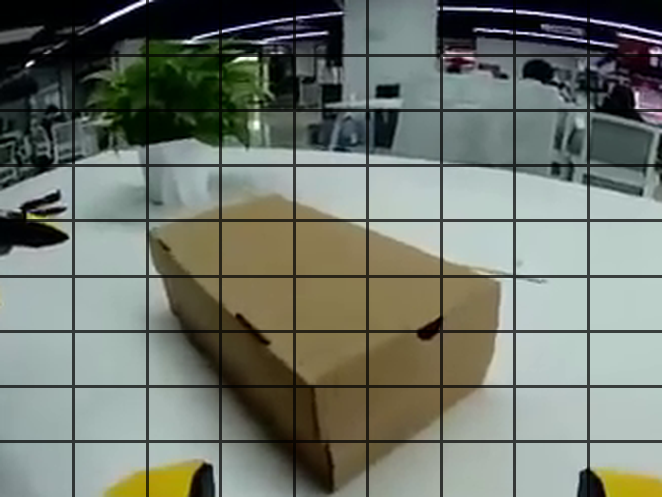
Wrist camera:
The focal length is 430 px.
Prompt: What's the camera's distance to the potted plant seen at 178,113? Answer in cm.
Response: I'd say 71.4cm.

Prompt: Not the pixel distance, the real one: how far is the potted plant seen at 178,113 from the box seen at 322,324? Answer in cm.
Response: I'd say 62.6cm.

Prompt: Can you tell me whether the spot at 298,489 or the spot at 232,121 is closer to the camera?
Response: The nearer one is the spot at 298,489.

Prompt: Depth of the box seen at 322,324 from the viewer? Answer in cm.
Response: Depth: 23.3cm.

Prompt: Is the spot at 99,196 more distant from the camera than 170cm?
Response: No

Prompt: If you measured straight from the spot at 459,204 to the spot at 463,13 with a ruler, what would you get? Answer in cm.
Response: The distance is about 562.9cm.

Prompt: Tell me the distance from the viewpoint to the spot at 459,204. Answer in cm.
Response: It's about 73.5cm away.

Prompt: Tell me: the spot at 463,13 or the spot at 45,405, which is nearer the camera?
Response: The spot at 45,405.

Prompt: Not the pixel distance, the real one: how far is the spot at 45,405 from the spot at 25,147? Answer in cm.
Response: 581.9cm or so.

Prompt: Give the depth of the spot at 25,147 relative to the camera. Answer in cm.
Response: Its depth is about 441.4cm.

